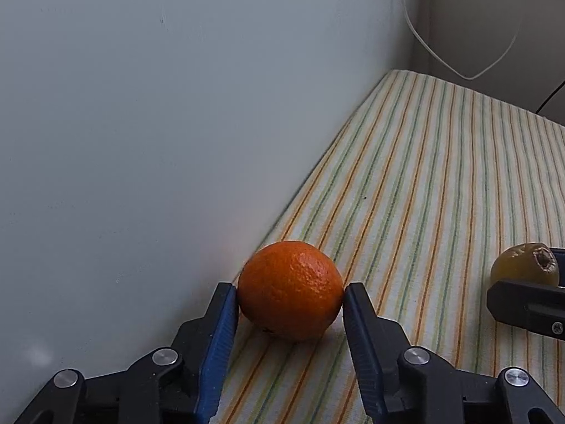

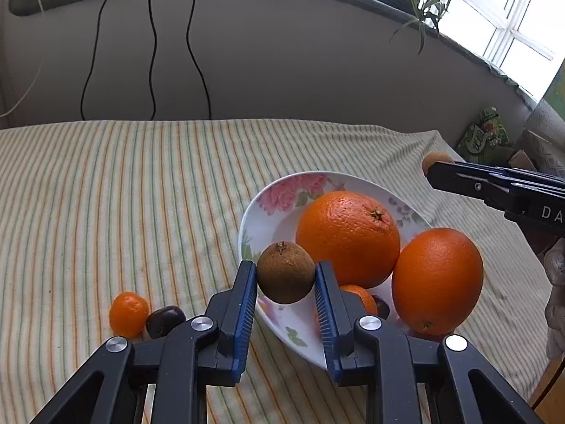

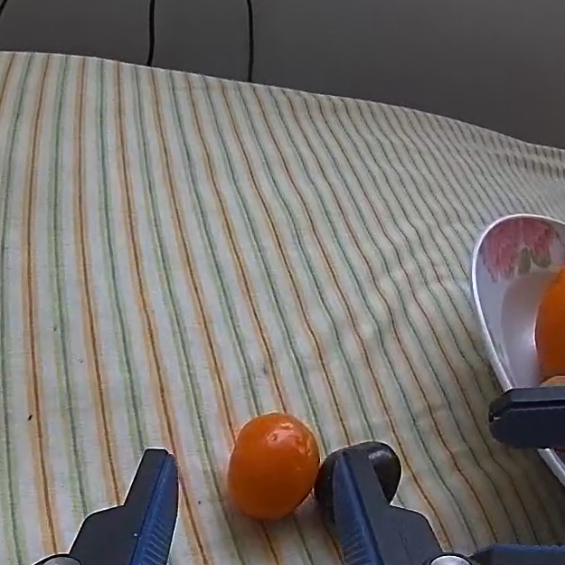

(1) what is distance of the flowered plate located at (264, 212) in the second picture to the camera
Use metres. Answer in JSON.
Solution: {"value_m": 0.210}
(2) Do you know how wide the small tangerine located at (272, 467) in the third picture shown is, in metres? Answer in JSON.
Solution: {"value_m": 0.024}
